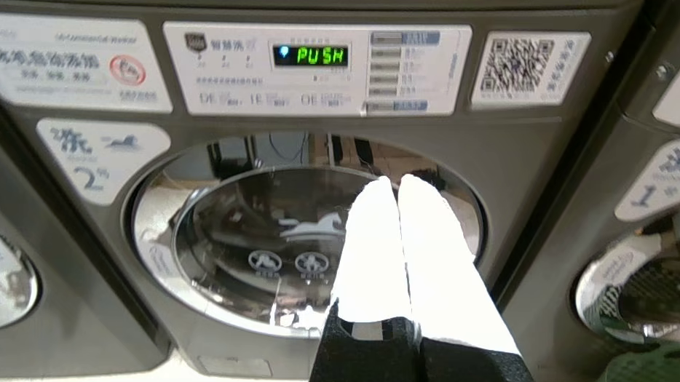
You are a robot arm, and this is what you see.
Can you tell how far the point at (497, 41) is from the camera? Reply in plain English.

Close to 18 inches.

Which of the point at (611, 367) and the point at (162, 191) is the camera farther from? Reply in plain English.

The point at (611, 367) is deeper.

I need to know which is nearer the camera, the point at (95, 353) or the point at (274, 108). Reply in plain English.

The point at (274, 108) sits closer.

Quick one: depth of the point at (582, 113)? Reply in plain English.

It's 21 inches away.

